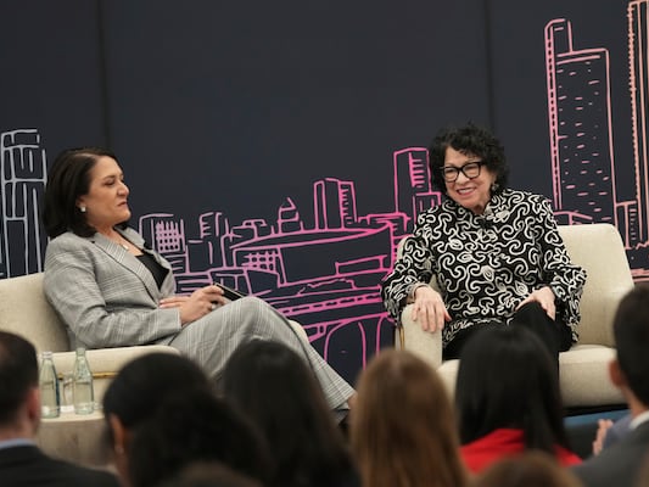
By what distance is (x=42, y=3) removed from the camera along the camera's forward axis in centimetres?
969

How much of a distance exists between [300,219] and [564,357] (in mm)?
2492

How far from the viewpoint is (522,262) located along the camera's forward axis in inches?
323

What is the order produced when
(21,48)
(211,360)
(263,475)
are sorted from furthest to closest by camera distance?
(21,48) → (211,360) → (263,475)

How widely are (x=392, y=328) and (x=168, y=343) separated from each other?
7.67 feet

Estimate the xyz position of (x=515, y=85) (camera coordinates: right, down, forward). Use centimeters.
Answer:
(92, -76, 993)

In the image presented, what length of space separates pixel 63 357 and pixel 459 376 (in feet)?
9.99

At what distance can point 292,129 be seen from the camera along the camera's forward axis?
390 inches

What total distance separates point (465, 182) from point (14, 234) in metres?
2.51

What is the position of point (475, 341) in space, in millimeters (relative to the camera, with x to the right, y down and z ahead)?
(335, 217, 4598)

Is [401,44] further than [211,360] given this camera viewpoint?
Yes

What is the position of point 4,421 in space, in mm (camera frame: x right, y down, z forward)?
(-660, 368, 4272)

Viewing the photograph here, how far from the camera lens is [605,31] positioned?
32.5ft

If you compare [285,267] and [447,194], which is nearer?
[447,194]

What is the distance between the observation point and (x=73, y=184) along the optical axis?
805 centimetres

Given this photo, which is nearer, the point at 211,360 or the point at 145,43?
the point at 211,360

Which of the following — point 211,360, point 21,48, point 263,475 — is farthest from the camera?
point 21,48

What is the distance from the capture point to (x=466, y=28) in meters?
9.93

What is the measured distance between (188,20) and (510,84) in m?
1.57

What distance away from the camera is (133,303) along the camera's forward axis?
8071 millimetres

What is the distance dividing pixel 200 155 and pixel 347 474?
593 cm

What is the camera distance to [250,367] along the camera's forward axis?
431cm

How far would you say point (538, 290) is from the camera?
26.2 feet
